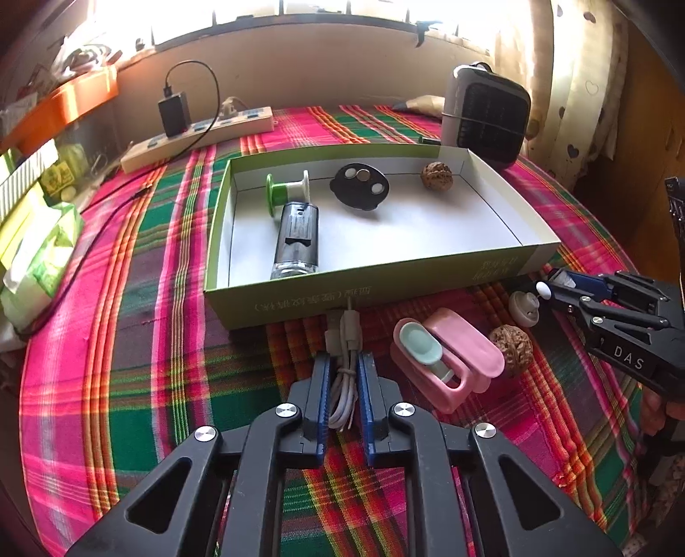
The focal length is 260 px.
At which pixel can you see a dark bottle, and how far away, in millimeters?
(297, 239), 145 millimeters

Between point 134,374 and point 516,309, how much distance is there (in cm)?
23.5

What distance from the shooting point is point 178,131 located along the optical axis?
0.29m

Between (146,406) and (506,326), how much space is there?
20.4 cm

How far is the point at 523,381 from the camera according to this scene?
0.12 m

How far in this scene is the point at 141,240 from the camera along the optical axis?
7.12 inches

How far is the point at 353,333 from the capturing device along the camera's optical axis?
0.383 ft

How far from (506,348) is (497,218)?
5.98 inches

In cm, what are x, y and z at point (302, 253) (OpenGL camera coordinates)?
(-2.1, 2.0, -14.1)

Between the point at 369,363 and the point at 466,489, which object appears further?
the point at 369,363

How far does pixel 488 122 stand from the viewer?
0.23m

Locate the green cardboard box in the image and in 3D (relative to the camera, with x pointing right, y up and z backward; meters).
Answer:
(299,295), at (-0.020, -0.002, -0.124)

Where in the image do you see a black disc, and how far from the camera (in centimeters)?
(359,186), 19.4 centimeters

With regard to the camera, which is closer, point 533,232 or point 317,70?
point 533,232

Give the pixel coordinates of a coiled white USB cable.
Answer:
(344, 377)

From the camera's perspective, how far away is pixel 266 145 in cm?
28.7

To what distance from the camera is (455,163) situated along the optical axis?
24.4 cm

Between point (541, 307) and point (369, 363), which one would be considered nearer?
point (369, 363)

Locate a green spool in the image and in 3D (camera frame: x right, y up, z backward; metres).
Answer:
(287, 188), at (-0.039, 0.073, -0.175)

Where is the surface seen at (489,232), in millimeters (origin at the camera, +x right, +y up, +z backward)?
(128, 51, -199)

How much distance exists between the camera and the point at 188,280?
0.512ft

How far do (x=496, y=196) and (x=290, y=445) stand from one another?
0.836 ft

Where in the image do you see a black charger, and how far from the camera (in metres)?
[173, 115], 0.265 metres
